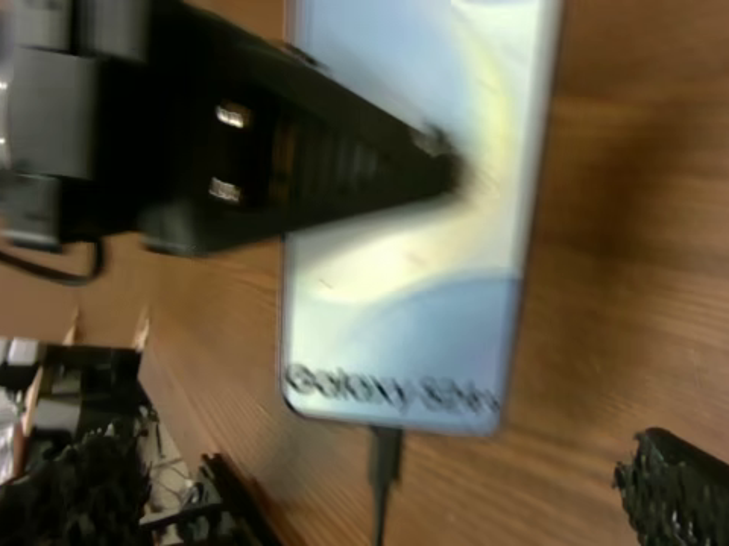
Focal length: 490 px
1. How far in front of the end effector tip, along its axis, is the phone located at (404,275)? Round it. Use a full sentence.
Ignoring sideways offset, the phone located at (404,275) is ahead of the fingertips along the gripper's pointing direction by 7cm.
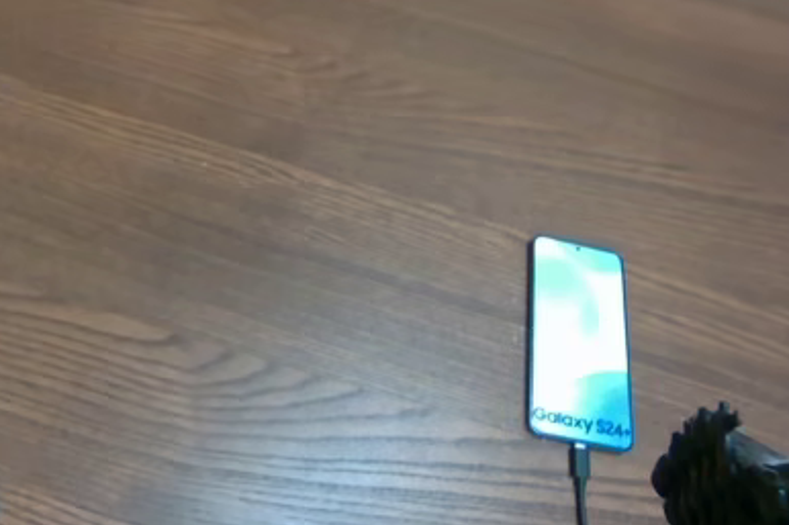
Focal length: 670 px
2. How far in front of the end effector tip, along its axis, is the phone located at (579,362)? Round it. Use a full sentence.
Ignoring sideways offset, the phone located at (579,362) is ahead of the fingertips along the gripper's pointing direction by 32cm.
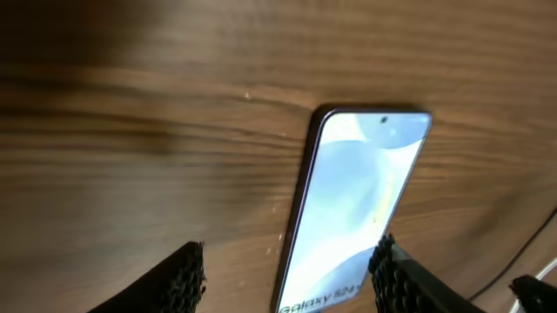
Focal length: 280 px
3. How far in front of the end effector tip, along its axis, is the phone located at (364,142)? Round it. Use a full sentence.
Ignoring sideways offset, the phone located at (364,142) is ahead of the fingertips along the gripper's pointing direction by 6cm.
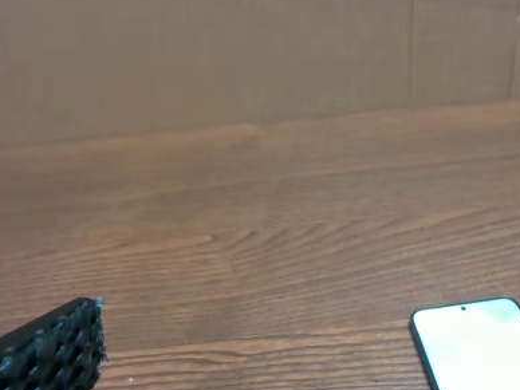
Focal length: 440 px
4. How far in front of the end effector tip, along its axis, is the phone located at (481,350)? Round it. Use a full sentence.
Ignoring sideways offset, the phone located at (481,350) is ahead of the fingertips along the gripper's pointing direction by 12cm.
